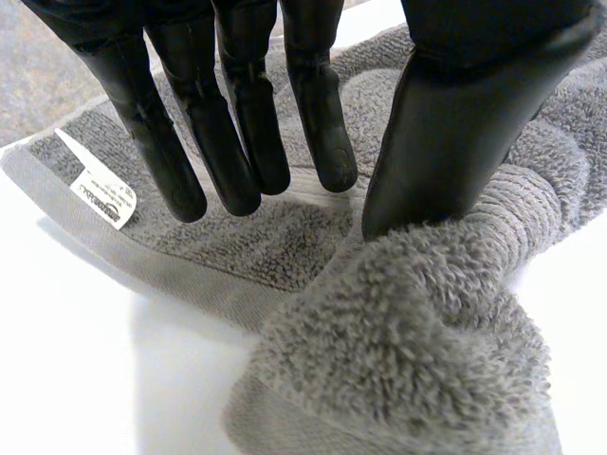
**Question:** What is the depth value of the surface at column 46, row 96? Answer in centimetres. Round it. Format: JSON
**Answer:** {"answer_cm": 53}

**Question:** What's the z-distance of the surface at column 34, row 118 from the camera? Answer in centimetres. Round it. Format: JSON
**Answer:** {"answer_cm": 53}

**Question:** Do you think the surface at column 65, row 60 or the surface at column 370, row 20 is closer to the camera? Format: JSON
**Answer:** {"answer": "surface at column 65, row 60"}

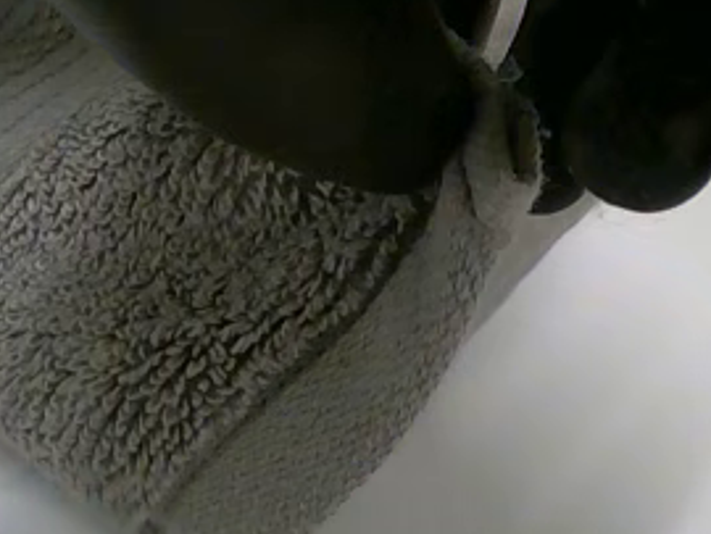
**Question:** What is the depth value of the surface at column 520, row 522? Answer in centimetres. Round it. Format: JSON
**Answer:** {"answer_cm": 21}

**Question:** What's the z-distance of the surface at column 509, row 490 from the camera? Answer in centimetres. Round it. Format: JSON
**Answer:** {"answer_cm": 22}

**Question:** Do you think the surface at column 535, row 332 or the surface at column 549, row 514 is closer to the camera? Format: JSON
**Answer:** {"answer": "surface at column 549, row 514"}

